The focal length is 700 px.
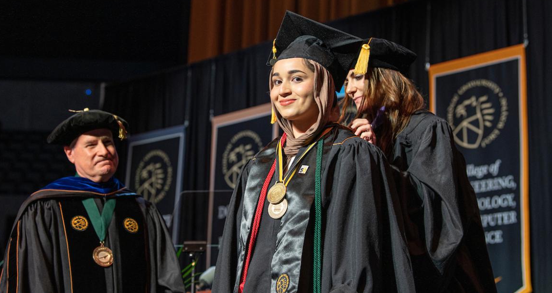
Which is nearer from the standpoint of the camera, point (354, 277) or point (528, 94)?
point (354, 277)

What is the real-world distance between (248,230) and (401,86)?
37.2 inches

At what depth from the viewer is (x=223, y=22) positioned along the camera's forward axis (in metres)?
8.55

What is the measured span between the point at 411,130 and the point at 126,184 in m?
6.41

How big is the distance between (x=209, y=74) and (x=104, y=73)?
10.0 feet

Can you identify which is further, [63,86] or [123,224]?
[63,86]

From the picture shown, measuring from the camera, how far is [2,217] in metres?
9.73

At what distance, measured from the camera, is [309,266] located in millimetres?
2209

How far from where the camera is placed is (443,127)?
2.68 m

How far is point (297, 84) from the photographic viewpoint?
7.91 feet

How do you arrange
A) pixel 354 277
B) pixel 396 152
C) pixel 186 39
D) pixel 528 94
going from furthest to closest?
1. pixel 186 39
2. pixel 528 94
3. pixel 396 152
4. pixel 354 277

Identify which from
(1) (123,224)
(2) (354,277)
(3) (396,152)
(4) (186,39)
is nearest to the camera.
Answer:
(2) (354,277)

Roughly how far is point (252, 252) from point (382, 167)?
0.52m

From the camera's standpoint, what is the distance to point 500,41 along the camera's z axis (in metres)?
5.34

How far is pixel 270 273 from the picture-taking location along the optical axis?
2239 mm

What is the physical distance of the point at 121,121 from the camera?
3.92 metres

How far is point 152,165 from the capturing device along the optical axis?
8386mm

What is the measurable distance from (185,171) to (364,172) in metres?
5.97

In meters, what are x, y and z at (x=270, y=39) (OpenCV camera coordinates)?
(-0.06, -1.21, 7.90)

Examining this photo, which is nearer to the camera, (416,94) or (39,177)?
(416,94)

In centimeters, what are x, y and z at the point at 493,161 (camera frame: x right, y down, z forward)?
(160, 11, 514)

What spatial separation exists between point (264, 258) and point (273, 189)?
0.78 ft

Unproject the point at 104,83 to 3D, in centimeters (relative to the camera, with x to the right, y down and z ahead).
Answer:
(-230, -84, 944)
